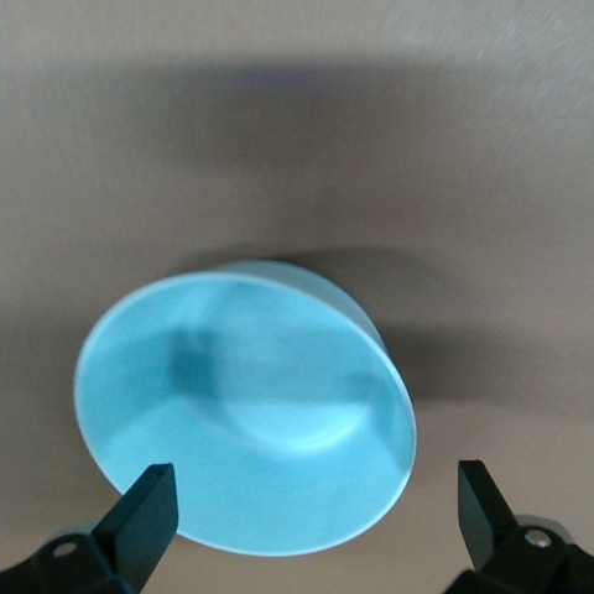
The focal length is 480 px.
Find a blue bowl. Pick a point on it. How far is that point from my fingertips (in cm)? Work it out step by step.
Where the fingertips would meet: at (318, 473), depth ≈ 16.4 cm
Blue bowl: at (245, 374), depth ≈ 20.9 cm
Ahead = object depth - fingertip depth = 20.9 - 16.4 = 4.5 cm
Right of the fingertips ≈ -3.5 cm
Down from the fingertips ≈ -2.7 cm
Total distance = √(ahead² + right² + down²) = √(4.5² + (-3.5)² + (-2.7)²) = 6.3 cm
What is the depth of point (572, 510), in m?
0.222
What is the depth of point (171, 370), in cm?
20.7
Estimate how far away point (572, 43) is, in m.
0.147
